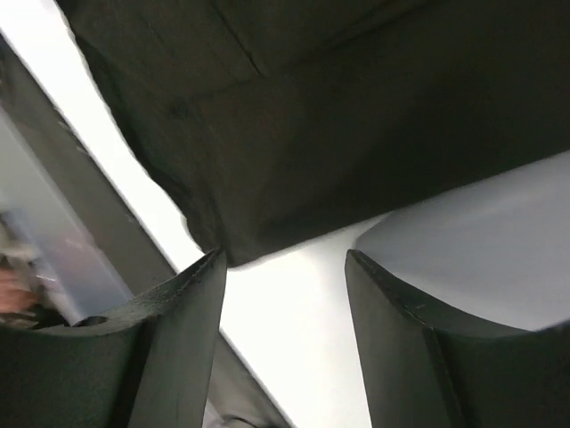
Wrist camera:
Estimate depth: the surface at (x=20, y=141). In cm, please. A rough figure will do.

42 centimeters

depth from camera for the surface at (x=382, y=382)
In cm, please. A rough figure will do.

9 centimeters

the depth at the surface at (x=321, y=275)? In cm, please. A rough figure will do.

16 centimeters

Depth check: is the surface at (x=315, y=105) in front of the surface at (x=317, y=363) from the camera's point of view? (Y/N)

Y

From the camera, how far is the surface at (x=439, y=202)? In cm, please. A rough figure will do.

11 centimeters

What distance separates the surface at (x=281, y=163) from the camera? In cm, please. A rough figure will do.

15 centimeters

What's the spatial distance between the surface at (x=382, y=382) and the surface at (x=439, y=202)? In cm, please. A rough figure will do.

6 centimeters

